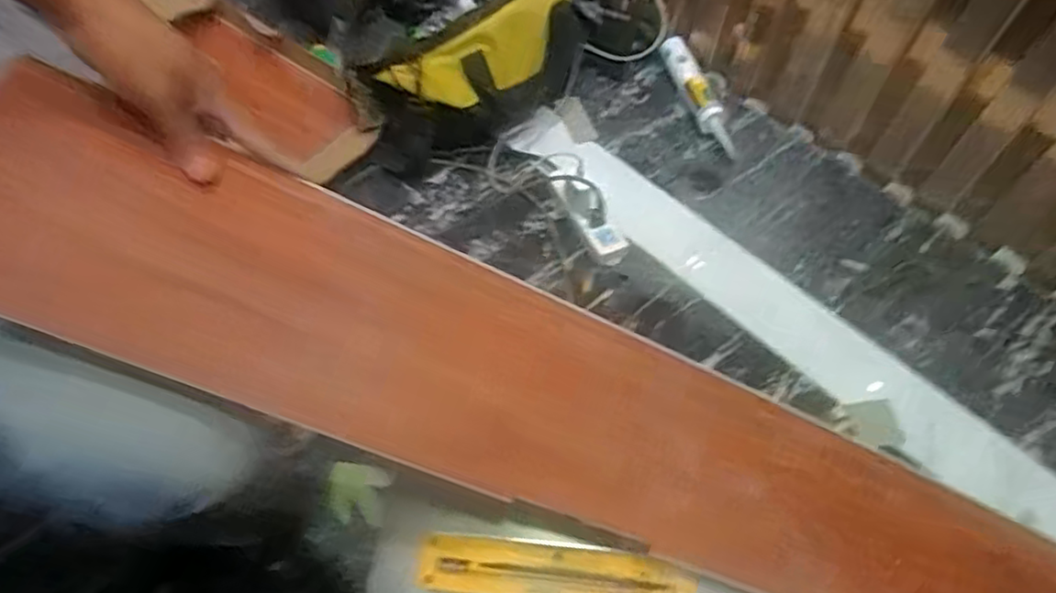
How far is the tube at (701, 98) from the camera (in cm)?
119.9
